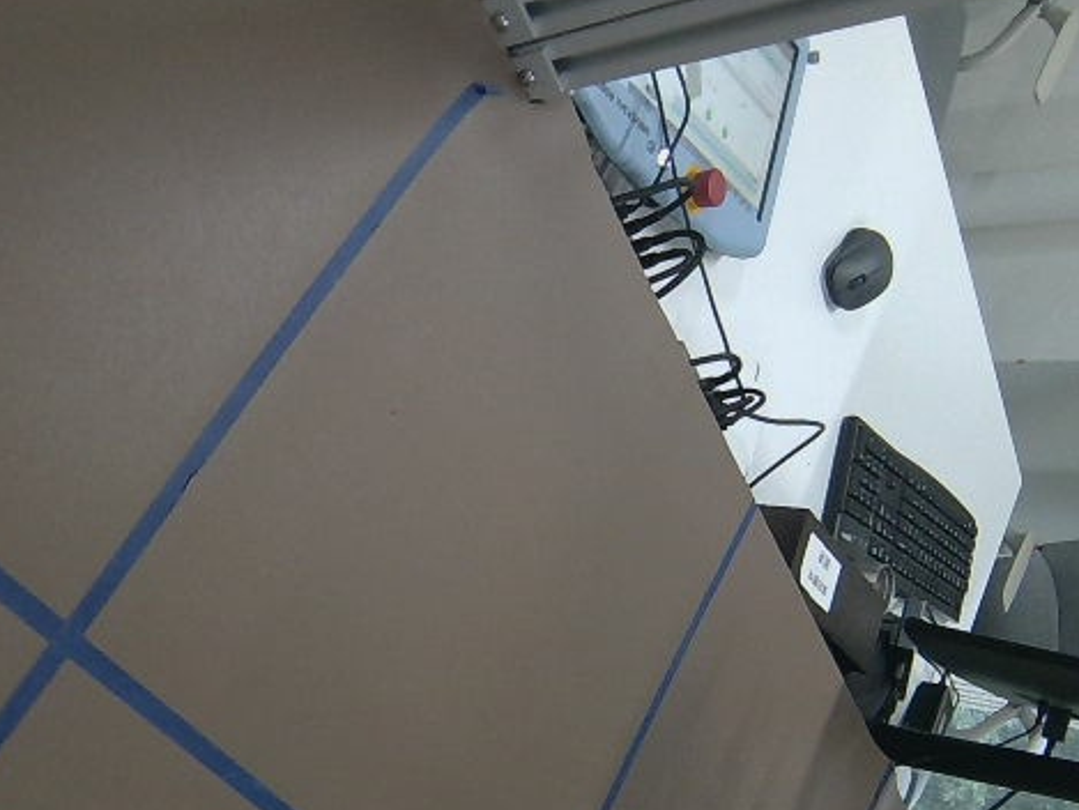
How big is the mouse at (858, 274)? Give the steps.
True span ≈ 8.1 cm
Opposite edges: (858, 228), (858, 307)
Apparent span = 307 - 228 = 79 px
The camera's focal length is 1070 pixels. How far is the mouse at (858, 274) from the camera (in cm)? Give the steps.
Depth = focal length · true span / apparent span = 1070 · 8.1 / 79 = 109.7 cm
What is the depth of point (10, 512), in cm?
39.9
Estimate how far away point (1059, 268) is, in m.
2.220
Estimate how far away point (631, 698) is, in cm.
71.4
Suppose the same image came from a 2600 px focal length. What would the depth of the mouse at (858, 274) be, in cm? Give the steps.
Depth = focal length · true span / apparent span = 2600 · 8.1 / 79 = 266.6 cm
